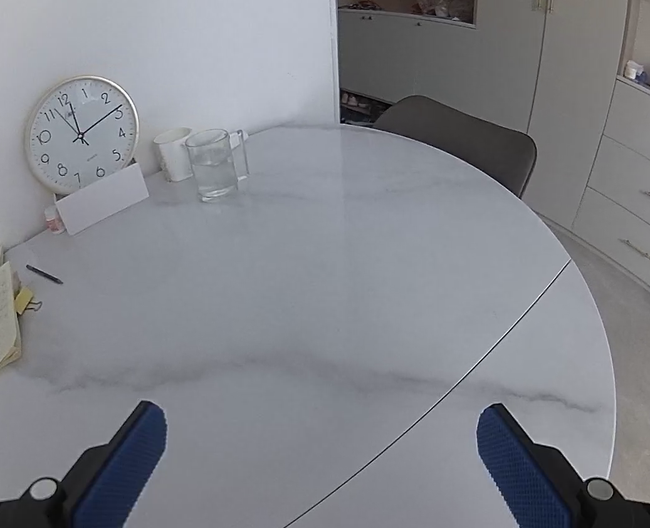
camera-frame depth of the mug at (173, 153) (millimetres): 751
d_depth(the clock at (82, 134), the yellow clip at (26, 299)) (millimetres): 130
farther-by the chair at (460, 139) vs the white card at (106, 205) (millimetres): 156
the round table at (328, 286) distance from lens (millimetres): 523
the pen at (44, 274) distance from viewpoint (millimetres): 576
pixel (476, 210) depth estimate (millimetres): 665
